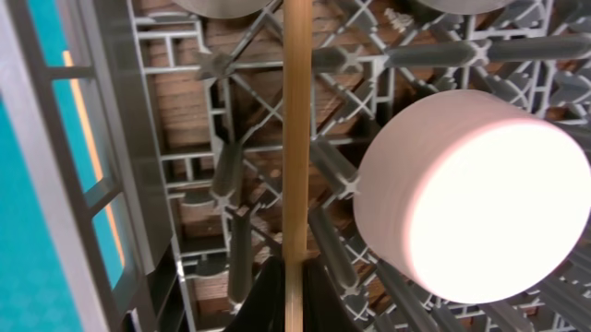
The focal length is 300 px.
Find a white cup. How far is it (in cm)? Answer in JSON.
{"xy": [473, 198], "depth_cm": 13.2}
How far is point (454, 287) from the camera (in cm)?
14.4
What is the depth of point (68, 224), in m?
0.105
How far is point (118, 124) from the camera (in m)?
0.137
